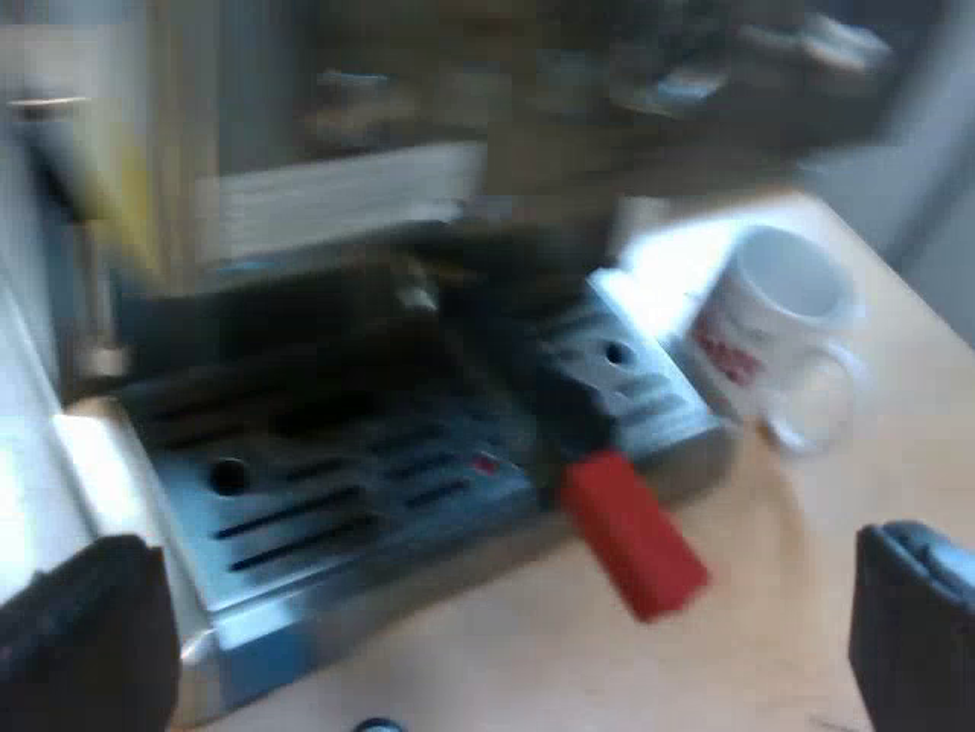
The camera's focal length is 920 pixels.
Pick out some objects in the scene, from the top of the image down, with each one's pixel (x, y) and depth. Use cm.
espresso machine: [256, 218], 22.0 cm
white mug: [779, 305], 50.9 cm
red block: [648, 560], 25.2 cm

